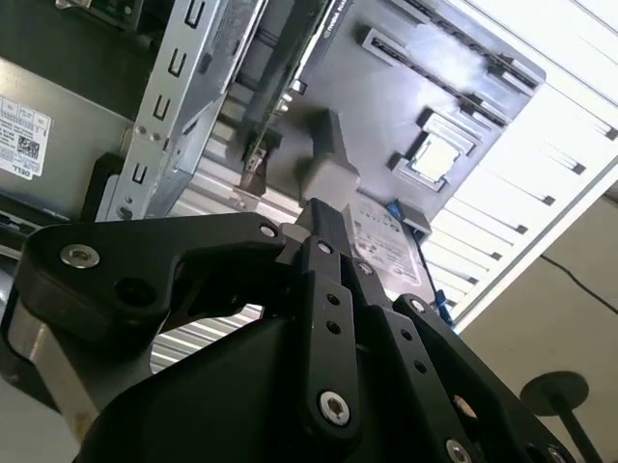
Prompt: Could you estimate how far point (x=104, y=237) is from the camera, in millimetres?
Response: Approximately 77mm.

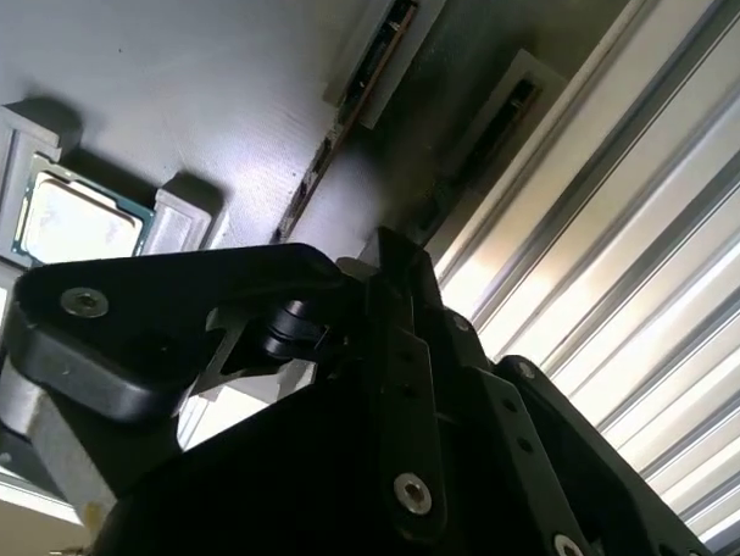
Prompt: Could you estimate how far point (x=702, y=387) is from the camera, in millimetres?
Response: Approximately 199mm.

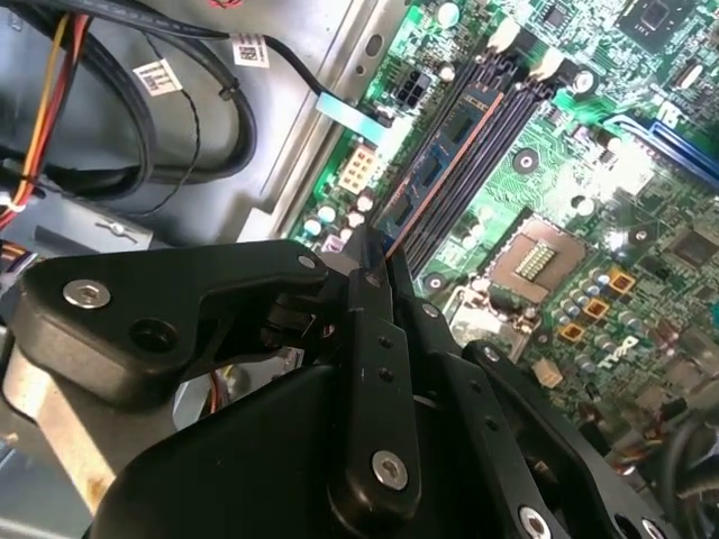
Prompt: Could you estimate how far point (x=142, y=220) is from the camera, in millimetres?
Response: Approximately 234mm.

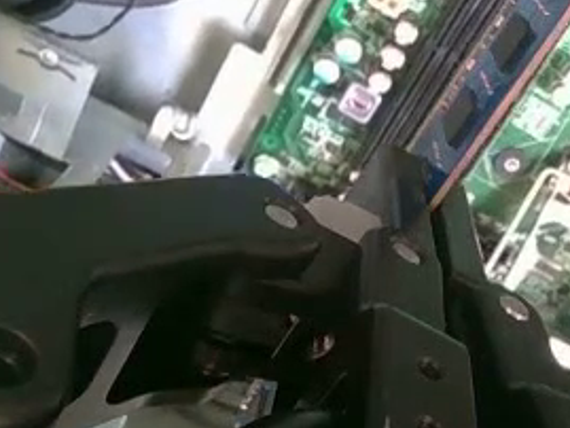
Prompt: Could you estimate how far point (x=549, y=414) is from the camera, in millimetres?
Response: Approximately 91mm.

